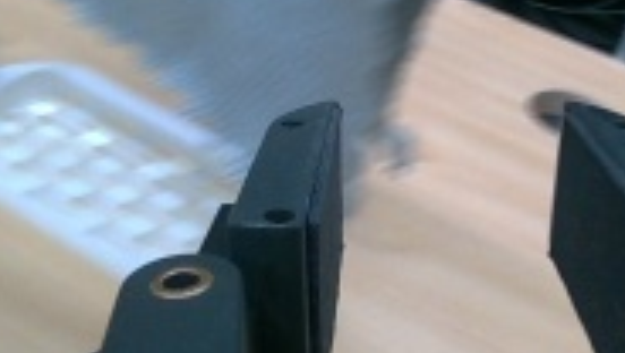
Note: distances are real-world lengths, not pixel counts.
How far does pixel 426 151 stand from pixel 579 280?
0.27 m

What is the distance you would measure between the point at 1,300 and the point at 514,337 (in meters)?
0.18

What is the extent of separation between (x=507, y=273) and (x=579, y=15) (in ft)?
5.82

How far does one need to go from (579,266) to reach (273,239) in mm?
43

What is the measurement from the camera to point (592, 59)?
446 millimetres

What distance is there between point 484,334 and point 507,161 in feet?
0.37

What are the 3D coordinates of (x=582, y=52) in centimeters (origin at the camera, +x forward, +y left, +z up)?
(45.3, -17.3, 7.9)

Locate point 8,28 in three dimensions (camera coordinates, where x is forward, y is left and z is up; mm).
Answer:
(398, 156, 77)

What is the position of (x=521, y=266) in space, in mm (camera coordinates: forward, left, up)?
(302, -87, -37)

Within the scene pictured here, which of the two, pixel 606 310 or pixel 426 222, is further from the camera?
pixel 426 222

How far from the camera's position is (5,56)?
0.38m

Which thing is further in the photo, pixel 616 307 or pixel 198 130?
pixel 198 130

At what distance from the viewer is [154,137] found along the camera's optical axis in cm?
31.4

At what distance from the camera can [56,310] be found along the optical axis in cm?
26.5

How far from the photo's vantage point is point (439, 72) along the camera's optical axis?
414mm

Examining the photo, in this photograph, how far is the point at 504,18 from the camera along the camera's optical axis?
0.47m

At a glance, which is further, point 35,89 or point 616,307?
point 35,89

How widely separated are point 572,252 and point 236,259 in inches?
1.85

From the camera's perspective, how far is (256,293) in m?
0.08

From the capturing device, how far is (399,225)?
1.030 feet

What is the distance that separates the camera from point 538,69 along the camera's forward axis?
42.9 centimetres
